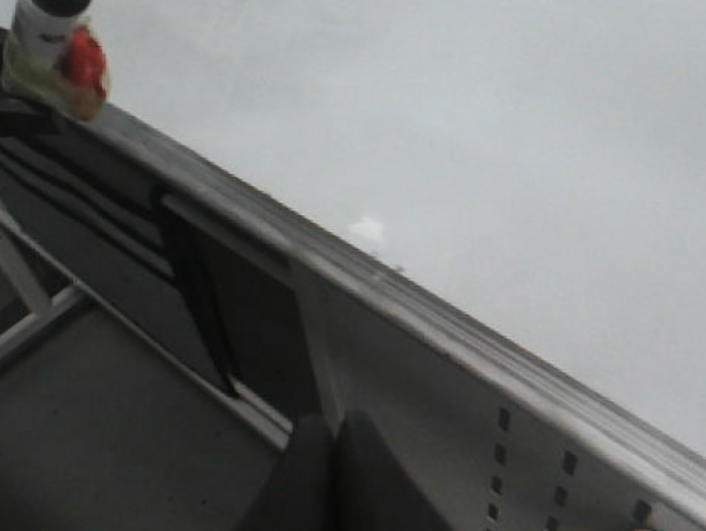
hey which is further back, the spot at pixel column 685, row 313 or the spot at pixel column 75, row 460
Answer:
the spot at pixel column 75, row 460
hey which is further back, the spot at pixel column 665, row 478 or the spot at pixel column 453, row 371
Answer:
the spot at pixel column 453, row 371
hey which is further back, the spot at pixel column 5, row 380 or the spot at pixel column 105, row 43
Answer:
the spot at pixel column 5, row 380
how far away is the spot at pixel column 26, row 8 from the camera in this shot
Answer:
roughly 186 millimeters
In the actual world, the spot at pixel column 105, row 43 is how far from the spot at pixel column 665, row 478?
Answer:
roughly 340 millimeters
